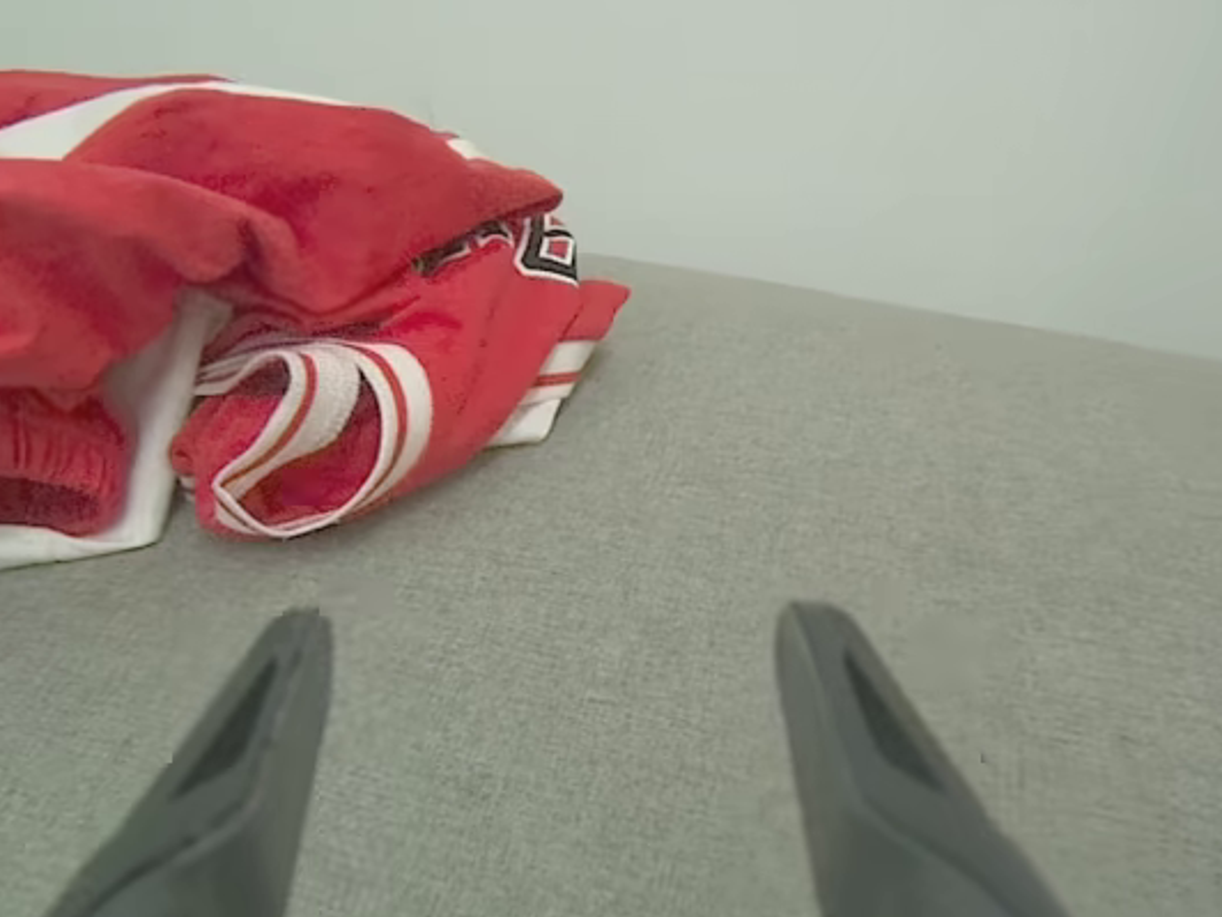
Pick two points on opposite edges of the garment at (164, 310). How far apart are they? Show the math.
Real size: about 10.3 cm
Opposite edges: (134, 79), (186, 473)
Size in pixels = sqrt((186 - 134)^2 + (473 - 79)^2) = 397 px
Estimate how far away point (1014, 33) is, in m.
0.598
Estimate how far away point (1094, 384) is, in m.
0.425
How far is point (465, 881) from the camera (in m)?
0.231
